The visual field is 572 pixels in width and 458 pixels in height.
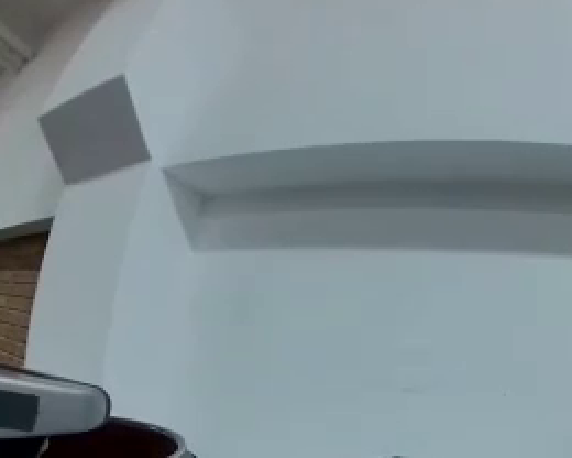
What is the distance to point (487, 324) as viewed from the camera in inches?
20.09

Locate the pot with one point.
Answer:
(102, 452)

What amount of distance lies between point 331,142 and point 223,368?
53.0cm

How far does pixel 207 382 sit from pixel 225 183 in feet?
1.519

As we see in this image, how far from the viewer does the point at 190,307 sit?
0.827 metres

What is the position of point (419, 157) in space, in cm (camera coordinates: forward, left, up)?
(59.3, -24.0, 14.2)

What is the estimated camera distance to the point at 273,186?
2.680ft

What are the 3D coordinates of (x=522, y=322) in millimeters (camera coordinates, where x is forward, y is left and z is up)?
(481, -424, -161)

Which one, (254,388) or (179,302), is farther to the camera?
(179,302)

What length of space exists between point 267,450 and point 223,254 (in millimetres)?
460

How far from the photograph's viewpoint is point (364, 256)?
2.206ft

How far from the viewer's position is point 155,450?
0.359 meters

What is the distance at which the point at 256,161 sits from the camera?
0.728 m

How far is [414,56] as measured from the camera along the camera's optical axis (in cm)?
63.3

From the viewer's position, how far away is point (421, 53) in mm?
629

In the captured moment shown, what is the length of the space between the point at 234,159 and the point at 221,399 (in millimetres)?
516

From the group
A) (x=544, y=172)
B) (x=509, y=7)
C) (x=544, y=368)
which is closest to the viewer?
(x=544, y=368)

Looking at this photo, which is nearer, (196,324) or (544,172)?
(544,172)
